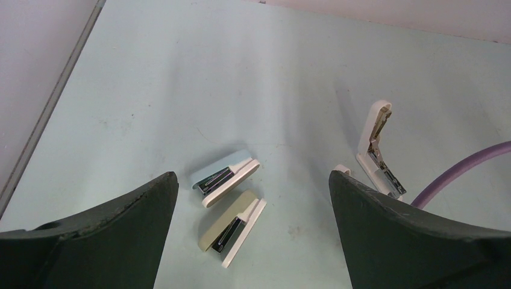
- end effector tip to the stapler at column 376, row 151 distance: 0.340 m
